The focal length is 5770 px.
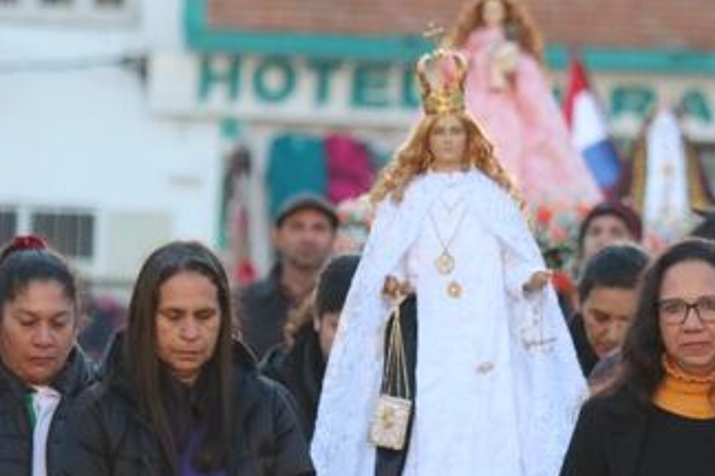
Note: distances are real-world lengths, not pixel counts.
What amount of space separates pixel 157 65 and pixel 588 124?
23.6 meters

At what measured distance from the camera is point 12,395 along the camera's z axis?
542 inches

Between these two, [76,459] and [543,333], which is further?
[543,333]

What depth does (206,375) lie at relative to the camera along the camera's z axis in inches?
528

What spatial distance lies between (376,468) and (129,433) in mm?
4630

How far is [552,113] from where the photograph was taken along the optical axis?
1159 inches

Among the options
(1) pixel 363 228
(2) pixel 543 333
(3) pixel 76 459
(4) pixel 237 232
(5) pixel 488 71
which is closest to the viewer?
(3) pixel 76 459

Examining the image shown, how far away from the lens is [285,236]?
945 inches

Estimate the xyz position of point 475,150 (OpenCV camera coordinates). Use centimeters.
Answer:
(39, -29, 1891)

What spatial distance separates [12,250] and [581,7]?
45590 mm

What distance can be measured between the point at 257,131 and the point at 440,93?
4042 centimetres

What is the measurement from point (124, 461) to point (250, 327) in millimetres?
10481

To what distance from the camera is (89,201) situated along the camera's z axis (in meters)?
58.5

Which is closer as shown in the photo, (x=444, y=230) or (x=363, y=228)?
(x=444, y=230)

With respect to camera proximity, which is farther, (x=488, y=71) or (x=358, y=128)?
(x=358, y=128)

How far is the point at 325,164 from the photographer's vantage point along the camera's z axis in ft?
181

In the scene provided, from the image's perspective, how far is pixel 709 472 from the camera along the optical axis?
42.1 feet

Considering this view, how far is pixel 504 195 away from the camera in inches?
741

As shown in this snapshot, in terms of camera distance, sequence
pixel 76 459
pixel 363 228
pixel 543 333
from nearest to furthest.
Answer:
pixel 76 459, pixel 543 333, pixel 363 228

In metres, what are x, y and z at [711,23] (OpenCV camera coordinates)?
(3.68, -2.23, 59.90)

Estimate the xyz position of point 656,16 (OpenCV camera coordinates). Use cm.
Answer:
(309, -229, 5964)

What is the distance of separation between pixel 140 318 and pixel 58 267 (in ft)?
2.09

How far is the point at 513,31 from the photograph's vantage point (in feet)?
96.7
